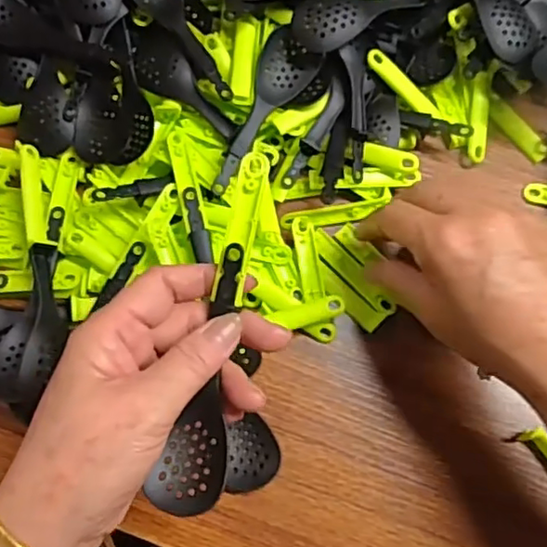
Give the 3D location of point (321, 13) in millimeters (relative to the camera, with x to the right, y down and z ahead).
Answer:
(31, -173, 408)

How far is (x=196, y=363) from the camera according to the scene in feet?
0.904

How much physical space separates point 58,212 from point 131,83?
0.106 metres

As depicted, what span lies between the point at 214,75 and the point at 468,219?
200mm

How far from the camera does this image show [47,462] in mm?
241

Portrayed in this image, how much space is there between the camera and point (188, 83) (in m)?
0.424

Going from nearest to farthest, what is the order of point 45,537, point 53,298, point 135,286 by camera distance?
1. point 45,537
2. point 135,286
3. point 53,298

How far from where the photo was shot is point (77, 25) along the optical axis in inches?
16.76

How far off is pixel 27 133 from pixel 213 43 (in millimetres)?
146

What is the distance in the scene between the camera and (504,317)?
1.013 feet

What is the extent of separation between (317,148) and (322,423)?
18.4cm

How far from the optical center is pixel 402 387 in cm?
40.5

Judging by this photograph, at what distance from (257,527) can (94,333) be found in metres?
0.179

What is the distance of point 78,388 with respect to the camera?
0.255 meters

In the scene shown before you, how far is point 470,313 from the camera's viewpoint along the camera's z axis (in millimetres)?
316

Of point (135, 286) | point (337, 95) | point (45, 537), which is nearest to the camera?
point (45, 537)

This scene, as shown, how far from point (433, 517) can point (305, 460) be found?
0.086 m

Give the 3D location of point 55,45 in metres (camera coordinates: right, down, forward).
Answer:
(-0.155, -0.161, 0.425)

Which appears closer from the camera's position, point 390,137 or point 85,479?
point 85,479

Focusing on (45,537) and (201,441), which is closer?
(45,537)

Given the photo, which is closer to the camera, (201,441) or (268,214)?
(201,441)

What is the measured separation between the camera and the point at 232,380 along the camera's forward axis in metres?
0.294

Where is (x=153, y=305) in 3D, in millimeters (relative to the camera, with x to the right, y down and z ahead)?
(-58, 15, 292)
